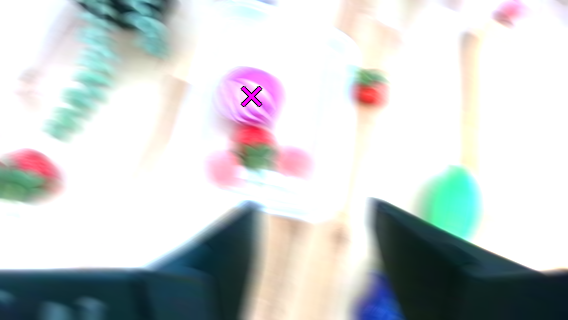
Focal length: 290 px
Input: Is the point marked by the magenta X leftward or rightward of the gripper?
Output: left
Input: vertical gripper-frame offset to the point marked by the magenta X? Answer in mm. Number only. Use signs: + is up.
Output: 28
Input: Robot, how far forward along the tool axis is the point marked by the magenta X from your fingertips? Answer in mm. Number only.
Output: 130
